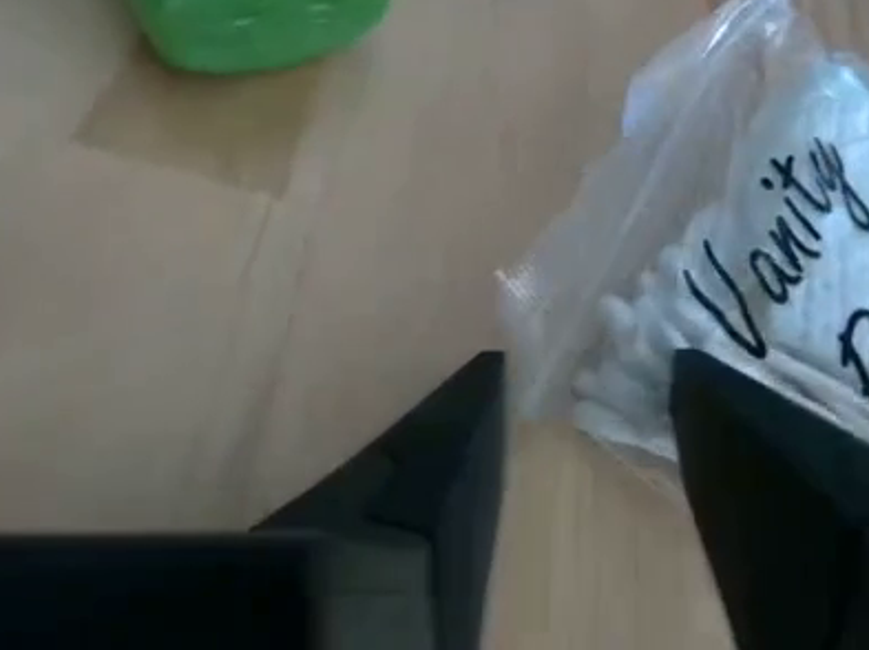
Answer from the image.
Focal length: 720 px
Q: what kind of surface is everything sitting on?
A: It's a light wood-look surface.
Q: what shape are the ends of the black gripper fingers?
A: Tapered, wedge-like
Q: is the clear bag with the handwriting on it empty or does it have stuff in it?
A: It has white items inside it.
Q: What is the separation between the fingertips and the white crinkly sachet at (x=850, y=275) in centimetres? Format: JSON
A: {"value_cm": 4.0}
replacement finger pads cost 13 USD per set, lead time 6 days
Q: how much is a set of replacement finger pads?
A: A set costs 13 USD.
